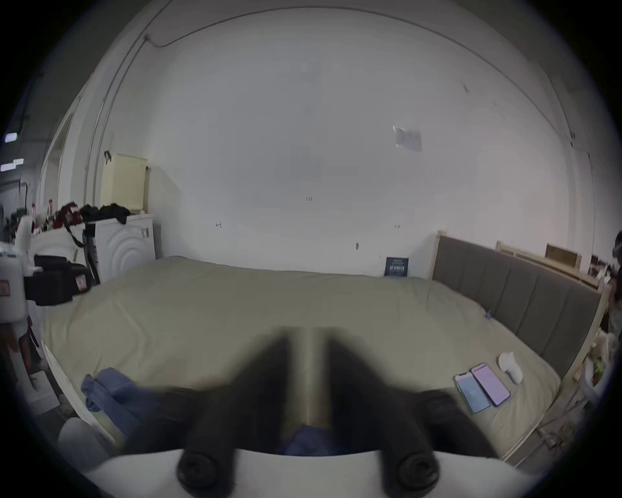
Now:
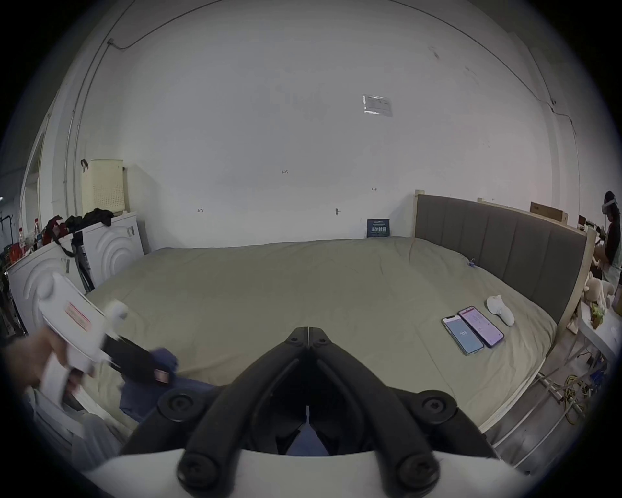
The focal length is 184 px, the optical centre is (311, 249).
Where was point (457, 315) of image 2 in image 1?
[469, 372]
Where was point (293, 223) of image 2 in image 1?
[311, 252]
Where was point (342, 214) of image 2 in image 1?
[361, 249]
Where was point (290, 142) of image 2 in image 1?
[318, 169]
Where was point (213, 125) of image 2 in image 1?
[242, 140]
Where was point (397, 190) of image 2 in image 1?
[420, 229]
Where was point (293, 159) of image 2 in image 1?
[319, 187]
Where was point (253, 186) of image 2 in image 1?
[275, 209]
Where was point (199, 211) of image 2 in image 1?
[217, 226]
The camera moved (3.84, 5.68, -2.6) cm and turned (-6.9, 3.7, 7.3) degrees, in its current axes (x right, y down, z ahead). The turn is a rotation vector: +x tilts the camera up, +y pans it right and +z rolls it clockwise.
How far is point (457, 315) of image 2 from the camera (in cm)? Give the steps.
Match in image 1: (469, 372)
Lens distortion: too large to triangulate
Depth ≈ 40.9 cm
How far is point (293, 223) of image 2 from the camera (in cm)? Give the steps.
Match in image 1: (311, 252)
Lens distortion: small
Corrected for the turn = (311, 252) rotated by (6.9, -3.7, -7.3) degrees = (298, 231)
Parallax in y = 231 − 223 = 8 px, too small to triangulate
Depth ≈ 123.5 cm
